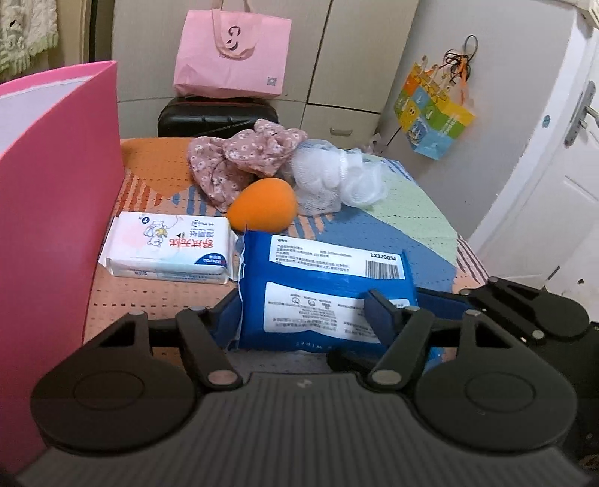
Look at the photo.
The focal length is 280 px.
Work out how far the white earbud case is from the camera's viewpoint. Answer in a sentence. I don't see the white earbud case anywhere in the frame.
The surface at x=193, y=248 is how far from the camera? Tell me briefly. Close to 0.157 m.
What is the Euclidean distance between the blue wipes pack located at x=322, y=292 and the surface at x=161, y=37? Tell me briefly. roughly 0.896 m
Find a white tissue pack. Give the pixel, then the depth in meters. x=169, y=249, 0.152 m
Where in the image do you see the orange foam egg, and how far from the camera (in meters)? x=262, y=209, 0.189 m
